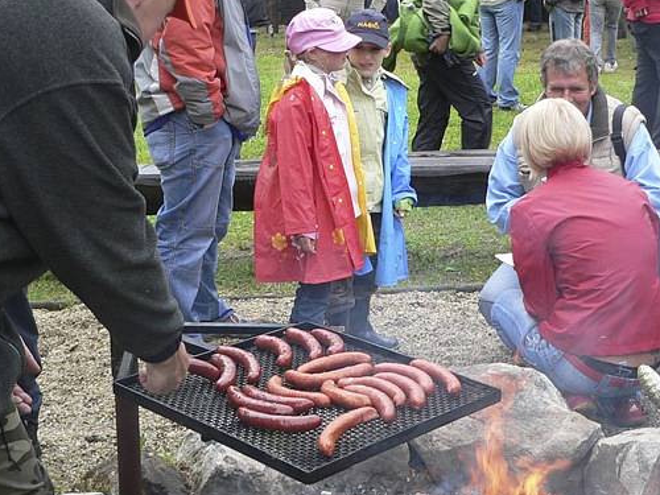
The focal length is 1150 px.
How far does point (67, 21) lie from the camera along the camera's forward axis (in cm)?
227

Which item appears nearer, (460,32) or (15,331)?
(15,331)

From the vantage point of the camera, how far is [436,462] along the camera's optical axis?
4.46 m

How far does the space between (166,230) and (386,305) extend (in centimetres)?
162

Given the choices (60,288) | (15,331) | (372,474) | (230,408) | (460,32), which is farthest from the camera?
(460,32)

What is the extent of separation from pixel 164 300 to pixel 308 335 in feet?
4.03

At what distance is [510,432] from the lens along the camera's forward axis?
175 inches

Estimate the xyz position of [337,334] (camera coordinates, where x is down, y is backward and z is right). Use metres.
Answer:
(0.29, -3.83, 0.02)

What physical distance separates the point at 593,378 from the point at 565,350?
0.56 ft

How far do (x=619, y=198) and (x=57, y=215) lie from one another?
3.04 metres

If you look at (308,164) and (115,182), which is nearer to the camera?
(115,182)

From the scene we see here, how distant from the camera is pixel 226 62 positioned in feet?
19.0

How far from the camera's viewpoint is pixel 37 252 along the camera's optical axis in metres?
2.45

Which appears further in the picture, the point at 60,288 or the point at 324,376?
the point at 60,288

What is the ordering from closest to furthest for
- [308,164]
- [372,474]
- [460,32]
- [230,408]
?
[230,408]
[372,474]
[308,164]
[460,32]

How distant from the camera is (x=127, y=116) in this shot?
2.43 meters

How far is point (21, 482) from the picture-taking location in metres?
2.85

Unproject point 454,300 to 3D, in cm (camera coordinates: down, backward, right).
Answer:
(32, -697, 76)

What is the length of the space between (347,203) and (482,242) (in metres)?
2.67

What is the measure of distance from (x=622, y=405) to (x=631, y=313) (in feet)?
1.54

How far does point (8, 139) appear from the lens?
228cm

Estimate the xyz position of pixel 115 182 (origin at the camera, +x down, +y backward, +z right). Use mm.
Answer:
(-134, -2408, -441)

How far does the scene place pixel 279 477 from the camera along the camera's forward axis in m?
4.29
